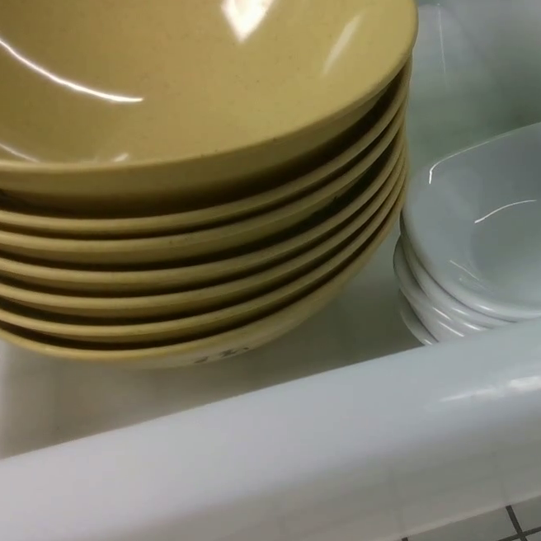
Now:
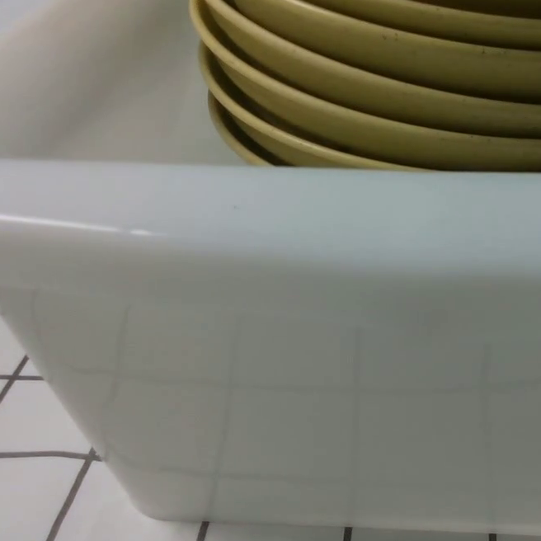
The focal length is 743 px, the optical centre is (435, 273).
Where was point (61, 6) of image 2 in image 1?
out of view
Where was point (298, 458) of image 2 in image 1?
out of view
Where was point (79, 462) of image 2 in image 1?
out of view
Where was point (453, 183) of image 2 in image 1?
[155, 433]
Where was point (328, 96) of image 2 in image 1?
[52, 287]
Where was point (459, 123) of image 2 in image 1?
[172, 286]
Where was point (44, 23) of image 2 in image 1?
out of view
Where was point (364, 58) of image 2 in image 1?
[72, 260]
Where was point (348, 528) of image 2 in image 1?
out of view
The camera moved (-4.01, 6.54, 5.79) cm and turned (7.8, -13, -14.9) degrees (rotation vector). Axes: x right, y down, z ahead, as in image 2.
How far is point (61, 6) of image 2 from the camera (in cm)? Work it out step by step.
In image 1: out of view, so can't triangulate
Depth by eye: about 21.2 cm
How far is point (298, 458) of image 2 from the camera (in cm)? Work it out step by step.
In image 1: out of view, so can't triangulate
Depth by eye: about 18.3 cm
